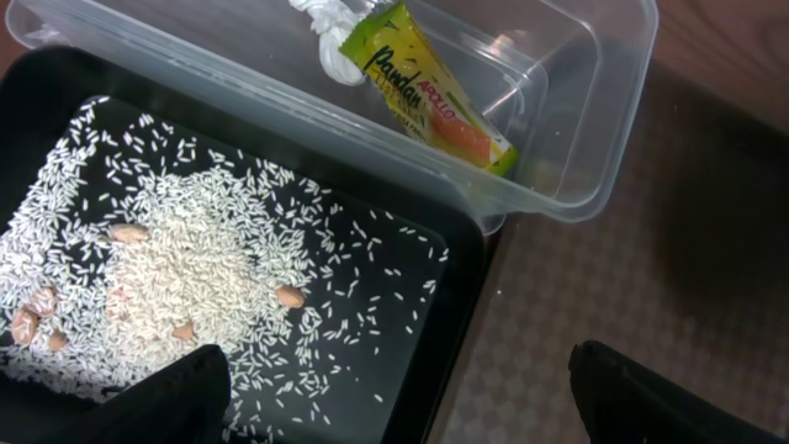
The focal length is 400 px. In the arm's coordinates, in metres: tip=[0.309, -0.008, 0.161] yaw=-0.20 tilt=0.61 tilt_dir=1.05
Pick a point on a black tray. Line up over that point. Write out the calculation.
Black tray: pixel (58, 75)
Going straight down, the gripper lands at: (337, 304)
Gap right in the image ≈ -0.157 m
Gap up in the image ≈ 0.125 m
Image right, in the arm's axes = (cos(yaw), sin(yaw)) = (cos(-0.20), sin(-0.20)) = (0.980, -0.199)
Image up, in the arm's axes = (-sin(yaw), cos(yaw)) = (0.199, 0.980)
Move = gap right · image right + gap up · image up = -0.157 · (0.980, -0.199) + 0.125 · (0.199, 0.980) = (-0.129, 0.154) m
Goal = tip + move = (0.309, -0.008) + (-0.129, 0.154) = (0.180, 0.146) m
Length of the move = √((-0.129)² + 0.154²) = 0.201 m
Lined up before the move (within 0.02 m)? 0.201 ≥ 0.02, so no
